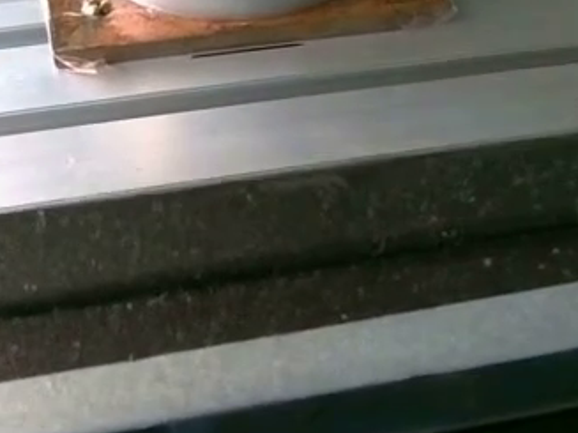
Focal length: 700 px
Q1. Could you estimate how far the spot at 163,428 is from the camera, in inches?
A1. About 2.0 in

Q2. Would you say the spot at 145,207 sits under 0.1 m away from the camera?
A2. Yep

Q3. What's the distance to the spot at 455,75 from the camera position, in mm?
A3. About 292 mm

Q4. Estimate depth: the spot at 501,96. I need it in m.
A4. About 0.291 m

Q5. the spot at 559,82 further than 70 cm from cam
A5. Nope

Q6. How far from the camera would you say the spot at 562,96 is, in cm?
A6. About 29.4 cm

